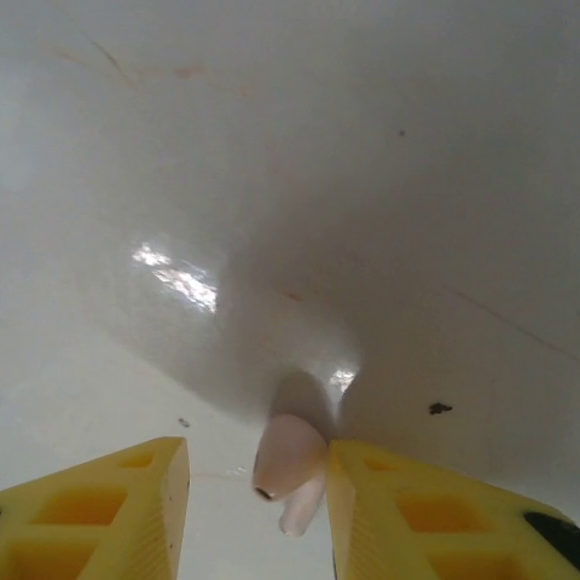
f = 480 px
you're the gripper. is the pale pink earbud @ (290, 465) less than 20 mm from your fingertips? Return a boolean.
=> true
